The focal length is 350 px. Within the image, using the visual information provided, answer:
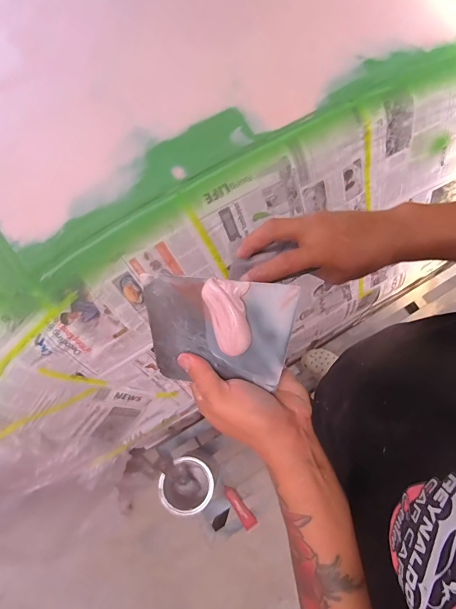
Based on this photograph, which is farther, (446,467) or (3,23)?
(3,23)

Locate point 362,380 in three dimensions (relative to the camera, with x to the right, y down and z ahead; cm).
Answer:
(13.8, 7.8, 34.4)

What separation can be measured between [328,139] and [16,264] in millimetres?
781

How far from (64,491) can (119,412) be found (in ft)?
2.754

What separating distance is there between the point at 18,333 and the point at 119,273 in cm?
28.7

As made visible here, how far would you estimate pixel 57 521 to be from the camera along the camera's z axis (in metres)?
1.512

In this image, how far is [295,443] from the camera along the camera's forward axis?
0.891 ft

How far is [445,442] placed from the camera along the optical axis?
0.215 metres

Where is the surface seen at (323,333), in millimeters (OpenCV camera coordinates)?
(402, 130, 1434)

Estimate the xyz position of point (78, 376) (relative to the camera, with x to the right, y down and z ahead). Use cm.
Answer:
(-38.9, 19.8, 95.5)

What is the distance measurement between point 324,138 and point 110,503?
193.5 cm

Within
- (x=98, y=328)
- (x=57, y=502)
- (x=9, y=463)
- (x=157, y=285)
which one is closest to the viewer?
(x=157, y=285)

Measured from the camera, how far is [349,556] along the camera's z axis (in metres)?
0.261

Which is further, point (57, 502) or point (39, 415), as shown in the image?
point (57, 502)

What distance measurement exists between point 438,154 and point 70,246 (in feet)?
3.382

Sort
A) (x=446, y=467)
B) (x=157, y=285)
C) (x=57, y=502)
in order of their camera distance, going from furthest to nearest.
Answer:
(x=57, y=502) → (x=157, y=285) → (x=446, y=467)

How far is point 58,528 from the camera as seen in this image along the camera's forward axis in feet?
4.903

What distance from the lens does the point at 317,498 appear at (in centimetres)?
27.0

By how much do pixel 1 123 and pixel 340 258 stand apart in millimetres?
999

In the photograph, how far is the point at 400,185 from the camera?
100.2cm

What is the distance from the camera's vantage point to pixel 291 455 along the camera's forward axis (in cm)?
26.9

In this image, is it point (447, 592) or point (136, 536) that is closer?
point (447, 592)

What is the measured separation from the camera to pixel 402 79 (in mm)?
912
